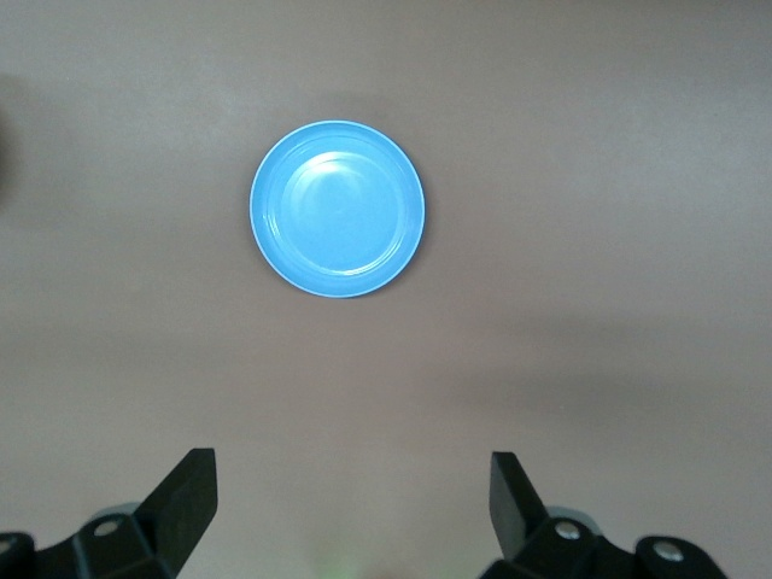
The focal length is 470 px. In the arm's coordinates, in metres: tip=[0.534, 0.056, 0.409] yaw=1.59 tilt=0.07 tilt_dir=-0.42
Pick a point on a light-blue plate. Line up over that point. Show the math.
Light-blue plate: at (335, 202)
Going straight down, the gripper lands at: (386, 282)
Error right in the picture: about -0.057 m
Error up in the picture: about 0.093 m
Picture right, in the arm's axes = (cos(yaw), sin(yaw)) = (cos(1.59), sin(1.59)) = (-0.019, 1.000)
Picture up, in the arm's axes = (-sin(yaw), cos(yaw)) = (-1.000, -0.019)
Move = error right * picture right + error up * picture up = -0.057 * (-0.019, 1.000) + 0.093 * (-1.000, -0.019) = (-0.092, -0.059) m
New position = tip + move = (0.534, 0.056) + (-0.092, -0.059) = (0.442, -0.003) m
Distance to move = sqrt((-0.092)^2 + (-0.059)^2) = 0.109 m
Lined up before moving (within 0.02 m)? 0.109 >= 0.02, so no
